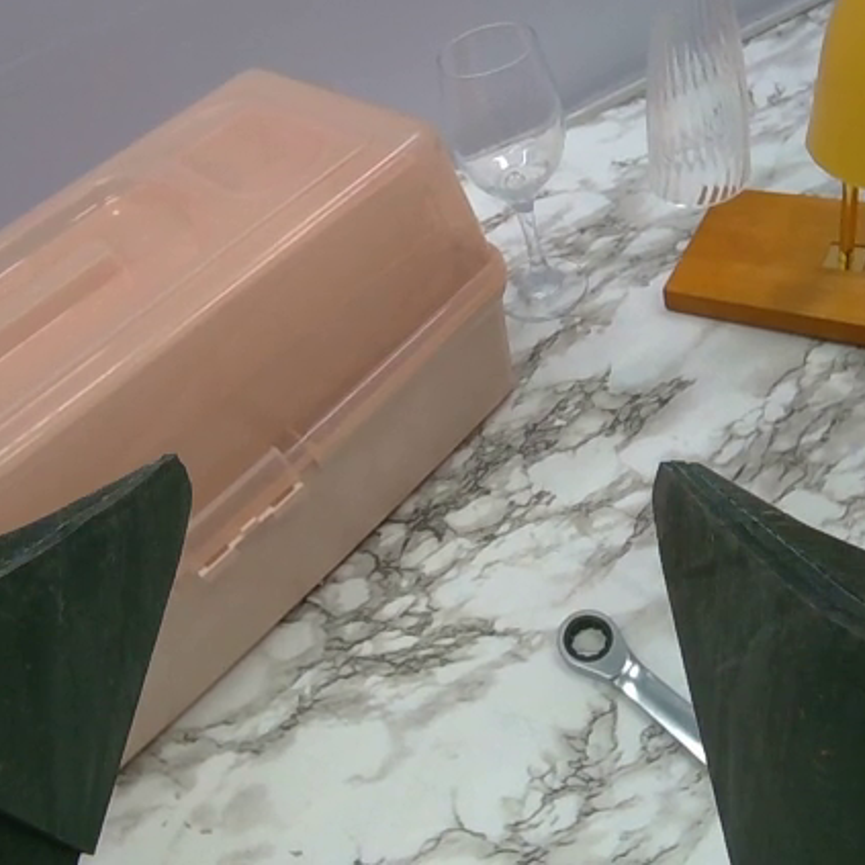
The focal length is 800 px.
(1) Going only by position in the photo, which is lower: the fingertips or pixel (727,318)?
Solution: The fingertips are lower in the photo.
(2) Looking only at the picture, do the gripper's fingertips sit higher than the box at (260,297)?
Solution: No.
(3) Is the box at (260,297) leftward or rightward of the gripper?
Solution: The box at (260,297)? left.
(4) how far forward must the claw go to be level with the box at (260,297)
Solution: Around 7.6 in to go.
